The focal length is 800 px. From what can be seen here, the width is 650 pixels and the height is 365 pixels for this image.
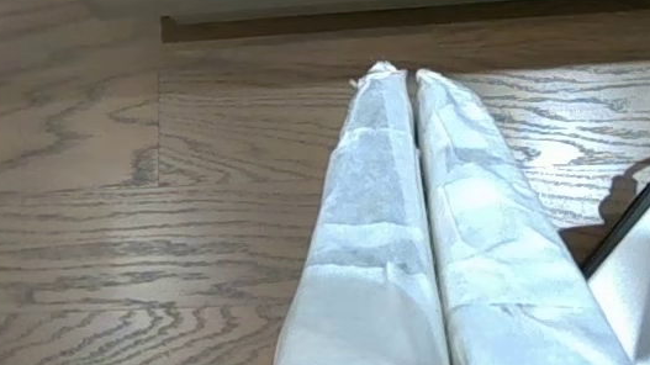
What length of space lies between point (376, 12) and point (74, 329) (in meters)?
0.44

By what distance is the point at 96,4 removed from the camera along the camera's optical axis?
72.4 cm

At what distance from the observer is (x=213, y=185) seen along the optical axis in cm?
80.6

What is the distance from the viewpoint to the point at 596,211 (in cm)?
77.4

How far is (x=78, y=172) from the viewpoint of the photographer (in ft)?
2.68

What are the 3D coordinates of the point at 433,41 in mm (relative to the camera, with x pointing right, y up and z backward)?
(114, 147, -813)

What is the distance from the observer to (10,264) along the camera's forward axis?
31.74 inches

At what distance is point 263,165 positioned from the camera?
31.73 inches

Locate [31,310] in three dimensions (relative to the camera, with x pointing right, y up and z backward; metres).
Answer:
(-0.287, -0.124, -0.798)

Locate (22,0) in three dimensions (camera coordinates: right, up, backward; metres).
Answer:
(-0.323, 0.197, -0.853)

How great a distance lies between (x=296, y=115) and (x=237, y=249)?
14.7 cm

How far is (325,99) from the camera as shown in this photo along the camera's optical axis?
812 millimetres

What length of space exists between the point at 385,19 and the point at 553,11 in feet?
0.57

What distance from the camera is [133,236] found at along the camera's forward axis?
804mm

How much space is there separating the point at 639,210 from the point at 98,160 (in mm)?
524

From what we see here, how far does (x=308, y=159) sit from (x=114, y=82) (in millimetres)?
221

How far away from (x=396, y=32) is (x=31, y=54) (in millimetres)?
386

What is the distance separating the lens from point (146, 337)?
0.79 m
